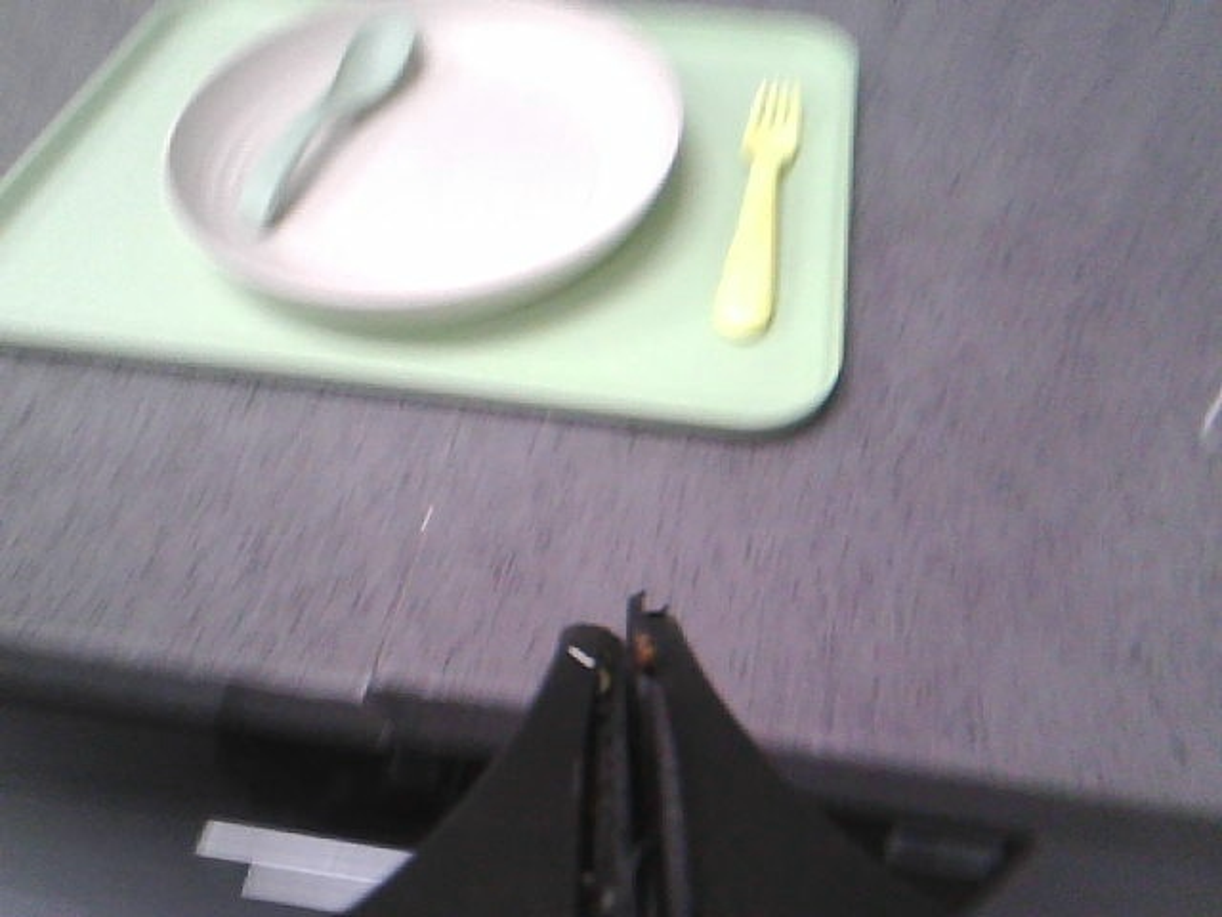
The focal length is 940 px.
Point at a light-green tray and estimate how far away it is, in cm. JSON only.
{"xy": [104, 276], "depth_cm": 40.9}
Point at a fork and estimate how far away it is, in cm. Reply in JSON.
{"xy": [745, 300], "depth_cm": 38.7}
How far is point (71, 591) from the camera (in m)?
0.32
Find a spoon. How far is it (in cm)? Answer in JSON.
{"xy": [375, 58], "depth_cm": 47.7}
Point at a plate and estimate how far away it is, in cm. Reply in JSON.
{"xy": [524, 148], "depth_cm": 45.6}
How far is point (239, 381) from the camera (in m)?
0.37
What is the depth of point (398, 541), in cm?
32.6
